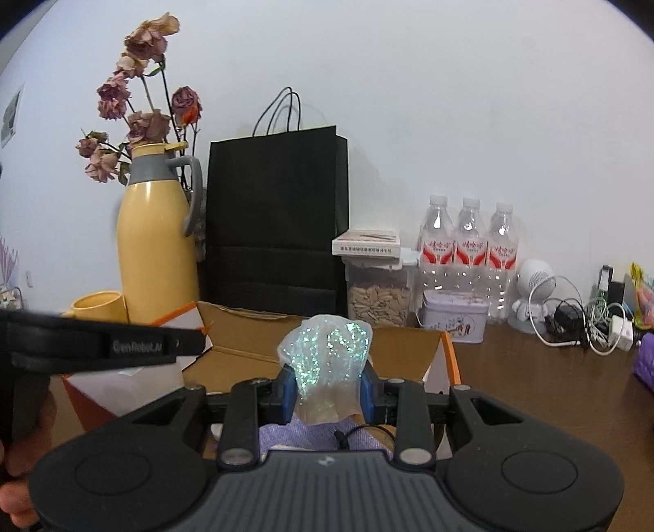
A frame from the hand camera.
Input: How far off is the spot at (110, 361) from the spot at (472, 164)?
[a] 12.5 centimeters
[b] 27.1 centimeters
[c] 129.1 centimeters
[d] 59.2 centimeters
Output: [d]
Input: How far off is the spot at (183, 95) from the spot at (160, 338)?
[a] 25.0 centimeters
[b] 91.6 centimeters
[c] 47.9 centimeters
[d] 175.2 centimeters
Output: [c]
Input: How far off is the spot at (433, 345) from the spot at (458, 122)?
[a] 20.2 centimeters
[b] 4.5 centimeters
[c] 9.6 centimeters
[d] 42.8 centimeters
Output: [d]
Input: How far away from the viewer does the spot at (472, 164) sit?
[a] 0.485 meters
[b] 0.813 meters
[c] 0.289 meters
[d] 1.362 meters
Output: [a]
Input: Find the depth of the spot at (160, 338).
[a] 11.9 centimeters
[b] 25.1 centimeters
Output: [a]
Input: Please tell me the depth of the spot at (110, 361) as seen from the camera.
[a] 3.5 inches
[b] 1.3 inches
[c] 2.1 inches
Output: [a]
